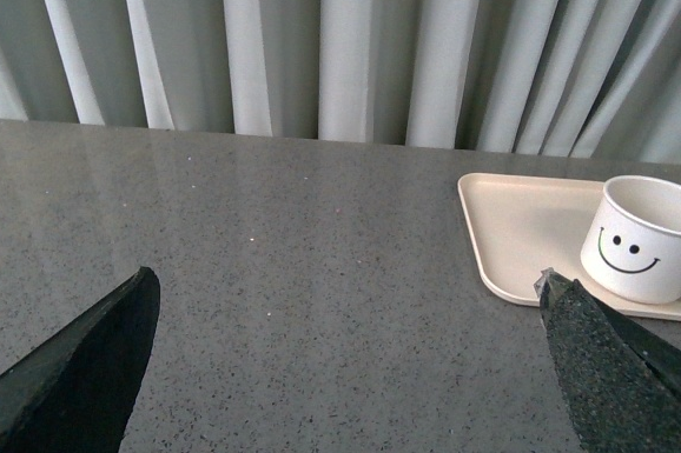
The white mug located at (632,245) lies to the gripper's right.
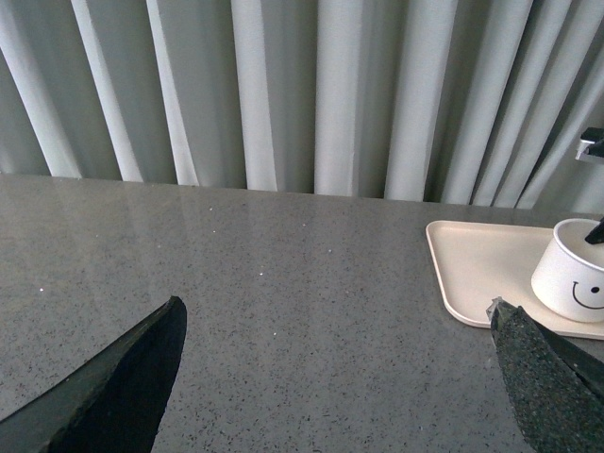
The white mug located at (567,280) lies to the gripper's right.
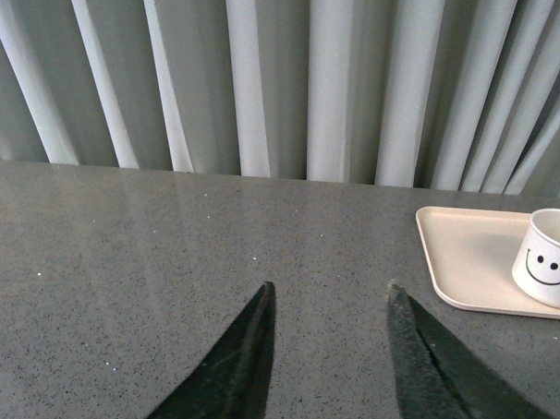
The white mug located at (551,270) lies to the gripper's right.
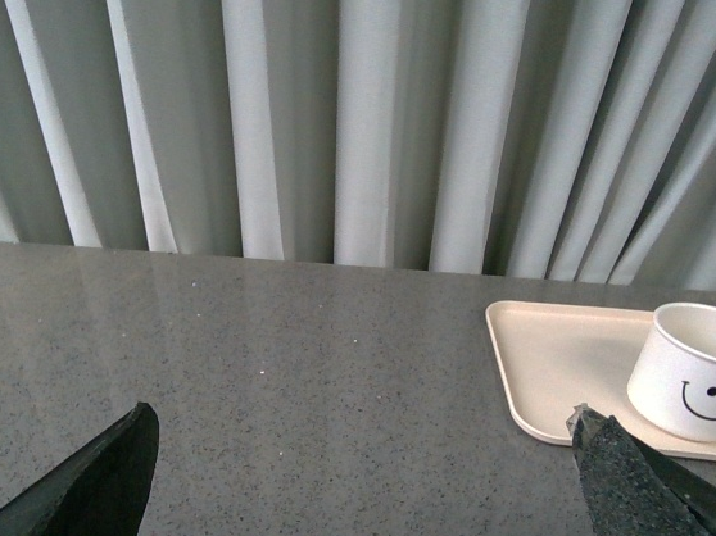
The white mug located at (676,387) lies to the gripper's right.
